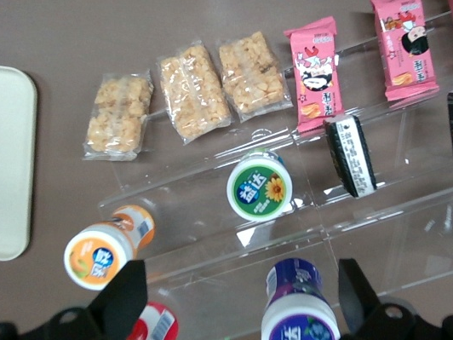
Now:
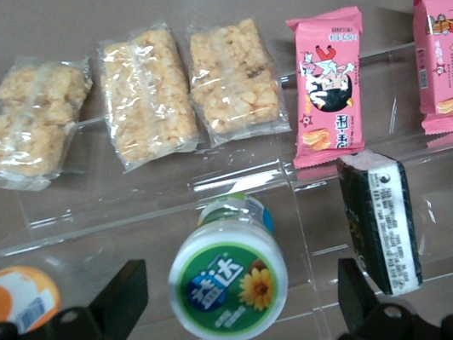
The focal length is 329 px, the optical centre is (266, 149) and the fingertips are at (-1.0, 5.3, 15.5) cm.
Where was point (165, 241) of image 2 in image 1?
[213, 187]
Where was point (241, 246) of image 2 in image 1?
[264, 166]
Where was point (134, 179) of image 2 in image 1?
[189, 150]
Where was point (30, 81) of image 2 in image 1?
[115, 89]
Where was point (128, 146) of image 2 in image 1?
[184, 127]
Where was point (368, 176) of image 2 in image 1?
[336, 126]
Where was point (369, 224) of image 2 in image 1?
[340, 154]
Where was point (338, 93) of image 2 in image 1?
[322, 78]
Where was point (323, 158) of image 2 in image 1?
[316, 124]
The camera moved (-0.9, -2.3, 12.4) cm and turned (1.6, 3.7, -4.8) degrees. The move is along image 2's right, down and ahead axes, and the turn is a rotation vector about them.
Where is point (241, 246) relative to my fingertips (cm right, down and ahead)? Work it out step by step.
In image 1: (264, 166)
Lens distortion: small
Corrected for the turn = (264, 166) rotated by (-1.6, -3.7, 4.8) degrees = (241, 174)
Shift in y = 174 - 246 = -72 px
Pixels from centre = 174 - 149 = 25 px
Depth = (focal length * move down - pixels from centre * move ahead) / shift = (329 * (-2.3) - 25 * 12.4) / (-72) = (-756.7 - 310) / (-72) = -1066.7 / (-72) = 14.8 cm
Right of the camera = (x - centre x) * depth / focal length = (241 - 266) * 14.8 / 329 = -1.1 cm
Down from the camera = (y - centre y) * depth / focal length = (246 - 149) * 14.8 / 329 = 4.4 cm
Offset = (right, down, depth) - fingertips = (-1.1, 4.4, 14.8) - (-1.0, 5.3, 15.5) = (-0.1, -0.9, -0.7) cm
If I closed now, would that point be between the fingertips? yes
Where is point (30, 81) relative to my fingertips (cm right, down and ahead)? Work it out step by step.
In image 1: (115, 89)
Lens distortion: small
Corrected for the turn = (115, 89) rotated by (-1.6, -3.7, 4.8) degrees = (95, 83)
Shift in x = 95 - 30 = 65 px
Pixels from centre = 95 - 266 = -171 px
Depth = (focal length * move right - pixels from centre * move ahead) / shift = (329 * (-0.9) - (-171) * 12.4) / 65 = (-296.1 - (-2120.4)) / 65 = 1824.3 / 65 = 28.1 cm
Right of the camera: about -20.4 cm
Down from the camera: about -5.9 cm
Offset = (right, down, depth) - fingertips = (-20.4, -5.9, 28.1) - (-1.0, 5.3, 15.5) = (-19.4, -11.2, 12.6) cm
If I closed now, would that point be between the fingertips? no
